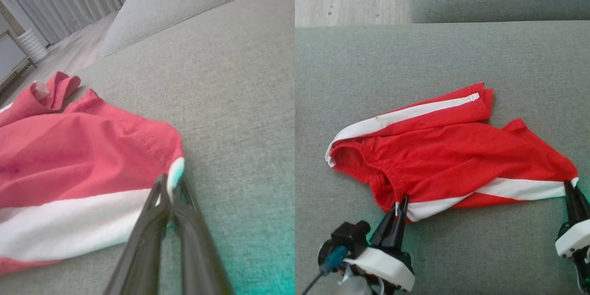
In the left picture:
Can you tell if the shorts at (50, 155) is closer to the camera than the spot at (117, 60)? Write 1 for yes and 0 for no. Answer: 1
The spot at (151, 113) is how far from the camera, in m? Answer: 0.153 m
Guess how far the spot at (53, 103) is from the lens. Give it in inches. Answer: 8.9 in
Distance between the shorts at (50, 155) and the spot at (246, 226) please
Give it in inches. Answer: 5.2 in
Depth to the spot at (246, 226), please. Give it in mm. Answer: 78 mm
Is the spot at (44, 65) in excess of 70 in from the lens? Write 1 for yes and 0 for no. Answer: 1
